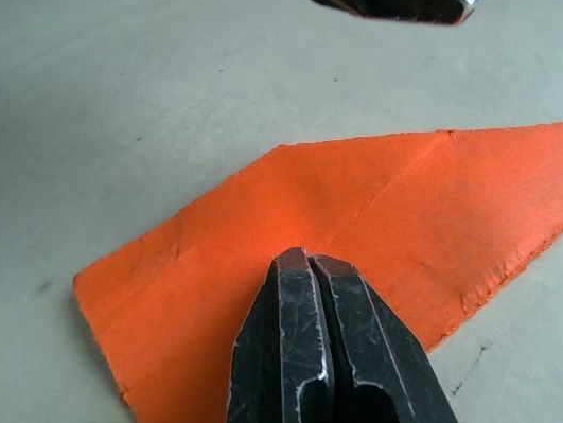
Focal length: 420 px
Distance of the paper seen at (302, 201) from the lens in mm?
Approximately 119mm.
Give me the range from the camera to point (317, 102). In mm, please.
Somewhere near 159mm.
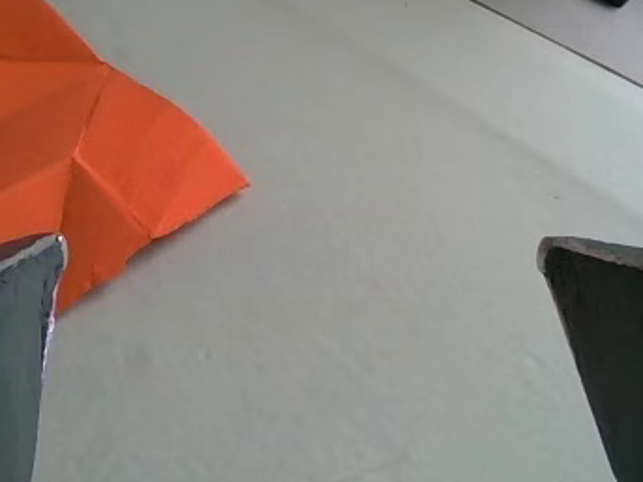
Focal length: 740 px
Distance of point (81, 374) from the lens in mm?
Approximately 166mm.
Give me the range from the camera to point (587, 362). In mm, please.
Somewhere near 99mm.
